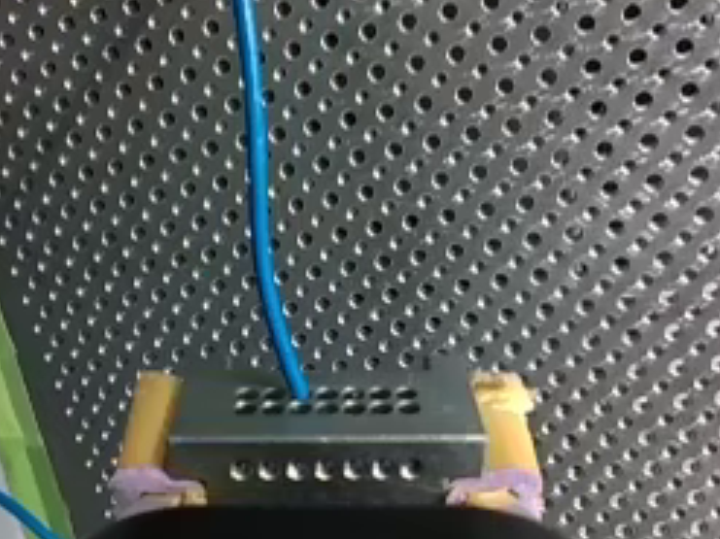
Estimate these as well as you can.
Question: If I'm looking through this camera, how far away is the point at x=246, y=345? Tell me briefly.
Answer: The camera is 51.6 cm from the point at x=246, y=345.

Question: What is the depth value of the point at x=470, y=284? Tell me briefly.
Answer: It's roughly 47.4 cm from the lens.

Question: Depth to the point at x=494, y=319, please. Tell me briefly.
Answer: It's roughly 47.4 cm from the lens.

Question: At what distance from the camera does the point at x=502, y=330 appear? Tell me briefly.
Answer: Roughly 47.6 cm from the viewpoint.

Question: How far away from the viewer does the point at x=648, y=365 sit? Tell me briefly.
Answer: About 46.5 cm.

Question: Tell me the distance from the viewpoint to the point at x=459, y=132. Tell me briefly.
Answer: I'd estimate 44.2 cm.

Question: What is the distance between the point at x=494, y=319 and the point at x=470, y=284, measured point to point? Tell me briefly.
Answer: Roughly 2.3 cm in a straight line.

